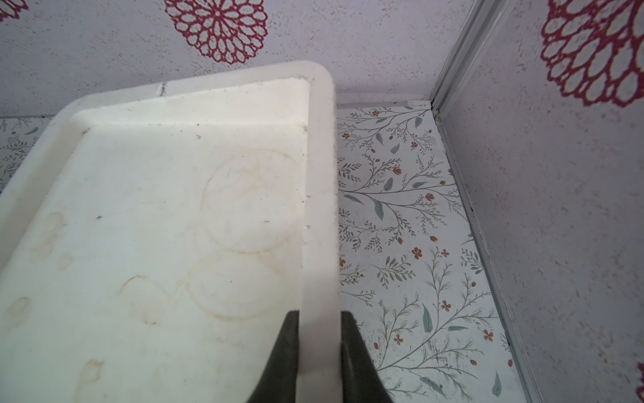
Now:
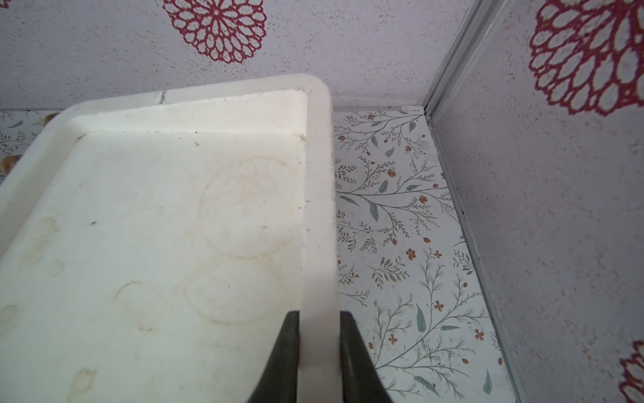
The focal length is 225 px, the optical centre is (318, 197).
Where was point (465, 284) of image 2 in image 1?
[473, 284]
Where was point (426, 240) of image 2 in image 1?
[432, 238]
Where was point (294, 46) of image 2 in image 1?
[296, 44]
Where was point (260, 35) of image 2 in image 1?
[261, 35]
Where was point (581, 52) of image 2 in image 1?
[597, 40]
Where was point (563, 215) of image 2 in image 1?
[577, 212]
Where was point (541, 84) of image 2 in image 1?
[554, 74]
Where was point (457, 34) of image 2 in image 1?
[464, 24]
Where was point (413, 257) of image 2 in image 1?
[419, 256]
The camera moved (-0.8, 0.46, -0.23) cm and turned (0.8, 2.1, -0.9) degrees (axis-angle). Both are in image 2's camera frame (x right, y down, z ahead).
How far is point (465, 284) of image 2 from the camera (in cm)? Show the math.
Same point in image 1: (473, 284)
Lens distortion: small, but non-square pixels can throw off triangulation
Depth: about 36.2 cm
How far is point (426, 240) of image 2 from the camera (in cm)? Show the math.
Same point in image 1: (432, 238)
Lens distortion: small
With the camera's turn undone = (432, 238) rotated by (-0.8, -2.1, 0.9) degrees = (421, 242)
Disparity in x = 421 - 426 = -5 px, too small to triangulate
Depth: about 39.3 cm
